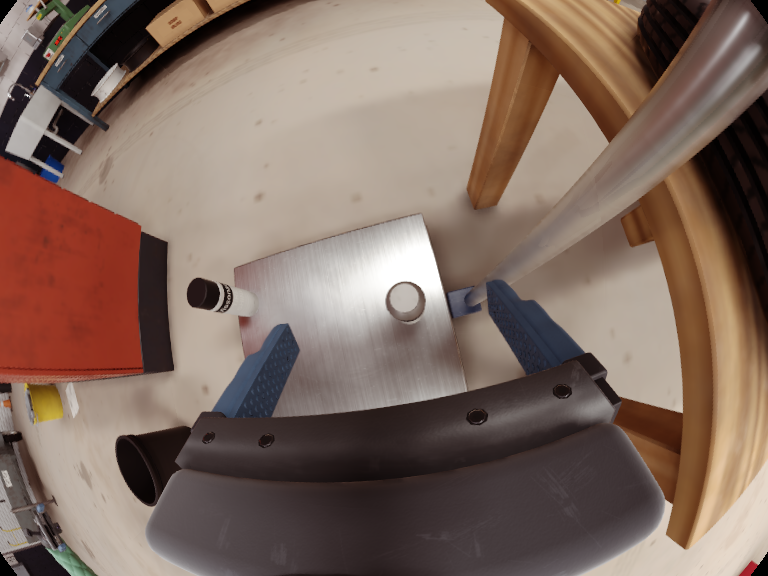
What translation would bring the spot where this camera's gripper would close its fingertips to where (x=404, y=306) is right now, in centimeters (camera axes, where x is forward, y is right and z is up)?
(28.2, 3.0, -1.2)

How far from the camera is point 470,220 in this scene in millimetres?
698

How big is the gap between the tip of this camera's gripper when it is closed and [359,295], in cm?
47.3

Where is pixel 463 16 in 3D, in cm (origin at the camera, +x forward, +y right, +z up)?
(87.0, 38.7, 132.1)

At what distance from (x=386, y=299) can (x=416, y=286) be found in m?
0.055

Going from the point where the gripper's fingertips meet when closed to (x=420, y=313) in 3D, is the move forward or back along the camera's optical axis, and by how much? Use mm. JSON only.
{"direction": "forward", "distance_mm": 310}

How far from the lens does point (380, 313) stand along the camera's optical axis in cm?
60.9

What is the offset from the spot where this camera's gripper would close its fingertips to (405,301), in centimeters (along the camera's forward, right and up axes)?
(28.3, 3.1, -0.4)

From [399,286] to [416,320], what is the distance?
123 millimetres

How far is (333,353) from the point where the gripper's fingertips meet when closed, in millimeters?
487

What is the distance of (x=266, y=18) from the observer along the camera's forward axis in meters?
1.098

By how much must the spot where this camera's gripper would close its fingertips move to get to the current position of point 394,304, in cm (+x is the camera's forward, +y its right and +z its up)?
(28.5, 1.4, -0.9)

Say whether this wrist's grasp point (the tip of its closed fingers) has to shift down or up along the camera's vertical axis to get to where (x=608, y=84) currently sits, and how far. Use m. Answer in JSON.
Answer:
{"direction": "up", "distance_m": 0.178}

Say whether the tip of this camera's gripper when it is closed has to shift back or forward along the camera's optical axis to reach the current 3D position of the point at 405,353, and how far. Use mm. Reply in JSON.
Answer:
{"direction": "forward", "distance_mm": 435}

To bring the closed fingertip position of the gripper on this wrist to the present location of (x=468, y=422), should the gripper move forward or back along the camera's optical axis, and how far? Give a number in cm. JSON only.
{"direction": "back", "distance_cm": 9.9}

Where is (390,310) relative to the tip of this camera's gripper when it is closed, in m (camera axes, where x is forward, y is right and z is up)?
(0.313, 0.009, -0.020)

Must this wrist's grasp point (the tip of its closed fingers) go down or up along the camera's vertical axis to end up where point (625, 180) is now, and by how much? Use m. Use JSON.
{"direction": "up", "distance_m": 0.067}

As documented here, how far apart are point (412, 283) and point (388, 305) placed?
54 millimetres

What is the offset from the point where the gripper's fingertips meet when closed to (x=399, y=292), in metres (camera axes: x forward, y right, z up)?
(0.287, 0.022, 0.010)

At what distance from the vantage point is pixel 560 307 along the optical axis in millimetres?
628
